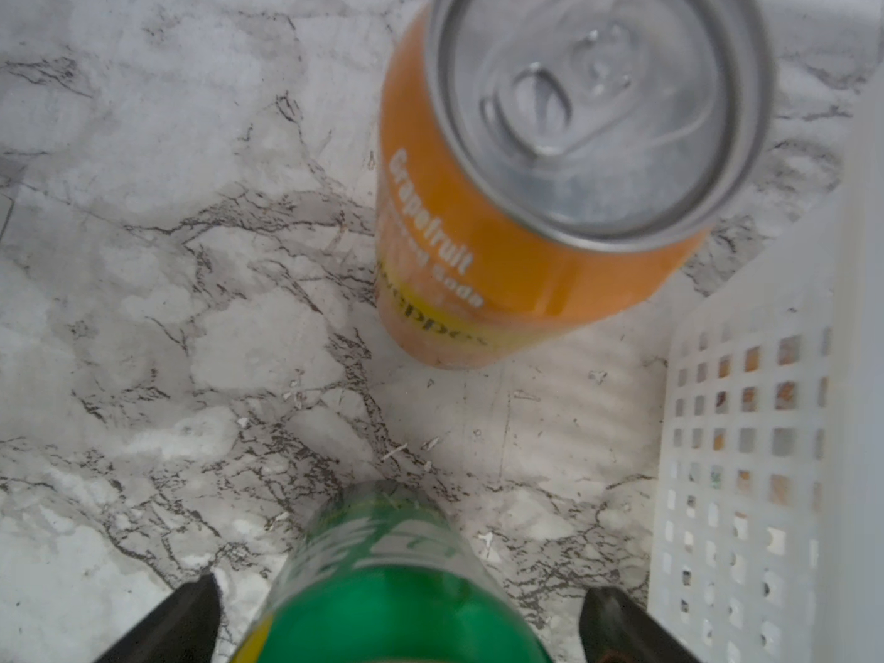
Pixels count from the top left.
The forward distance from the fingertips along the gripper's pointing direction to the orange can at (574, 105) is 0.4 in.
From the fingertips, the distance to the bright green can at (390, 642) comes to 1.6 in.
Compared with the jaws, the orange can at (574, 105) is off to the right.
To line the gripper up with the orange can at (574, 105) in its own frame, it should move 1.0 in to the right and 3.6 in up.
